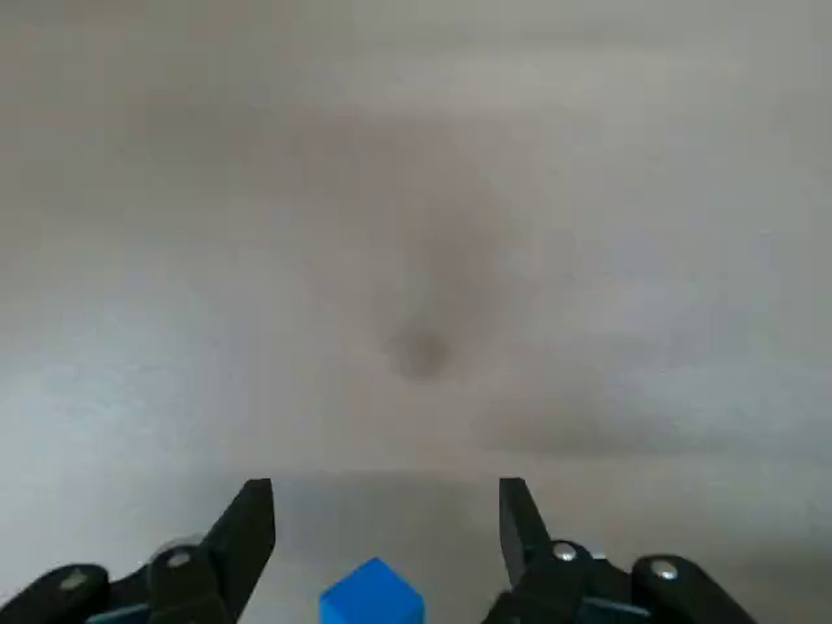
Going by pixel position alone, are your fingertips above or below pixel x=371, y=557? In the image, the fingertips are above pixel x=371, y=557.
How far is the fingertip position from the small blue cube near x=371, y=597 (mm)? I estimate 34 millimeters.
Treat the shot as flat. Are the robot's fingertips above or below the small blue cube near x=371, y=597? In the shot, the robot's fingertips are above the small blue cube near x=371, y=597.
